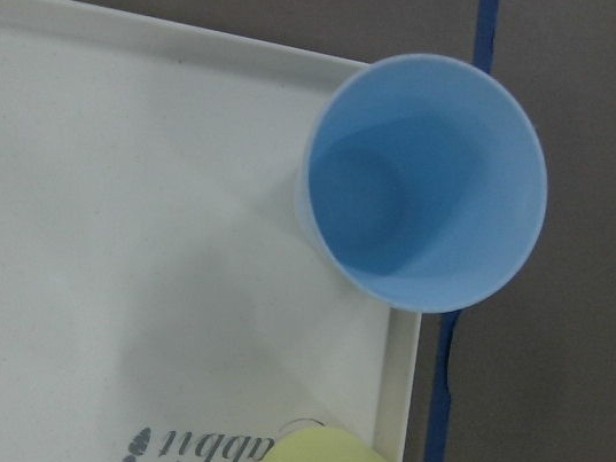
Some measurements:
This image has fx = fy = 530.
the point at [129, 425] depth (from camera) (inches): 8.6
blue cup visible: yes
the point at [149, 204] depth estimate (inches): 8.7
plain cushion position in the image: no plain cushion in this image
